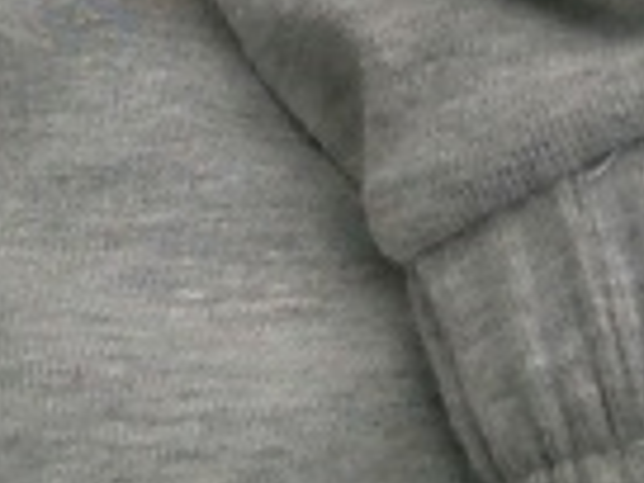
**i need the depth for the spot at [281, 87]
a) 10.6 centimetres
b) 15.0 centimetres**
a) 10.6 centimetres

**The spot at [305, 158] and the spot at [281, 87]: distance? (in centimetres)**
0.8 centimetres

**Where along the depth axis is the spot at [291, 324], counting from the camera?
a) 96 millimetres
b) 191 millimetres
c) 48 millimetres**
a) 96 millimetres

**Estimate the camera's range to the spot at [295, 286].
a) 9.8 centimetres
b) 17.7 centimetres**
a) 9.8 centimetres

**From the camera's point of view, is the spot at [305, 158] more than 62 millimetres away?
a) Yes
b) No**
a) Yes

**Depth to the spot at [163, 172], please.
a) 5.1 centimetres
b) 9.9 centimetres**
b) 9.9 centimetres

